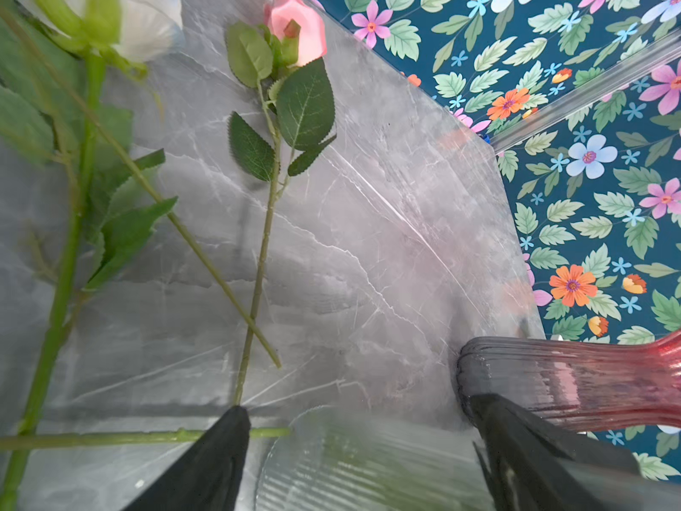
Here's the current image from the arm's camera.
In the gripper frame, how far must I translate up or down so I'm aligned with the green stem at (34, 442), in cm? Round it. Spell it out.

three centimetres down

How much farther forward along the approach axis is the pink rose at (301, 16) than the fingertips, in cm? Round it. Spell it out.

twenty-three centimetres

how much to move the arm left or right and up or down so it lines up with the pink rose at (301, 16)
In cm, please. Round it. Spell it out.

six centimetres left, then fifteen centimetres up

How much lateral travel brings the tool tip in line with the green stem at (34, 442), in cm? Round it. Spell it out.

fourteen centimetres left

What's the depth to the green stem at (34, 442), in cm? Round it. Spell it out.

eleven centimetres

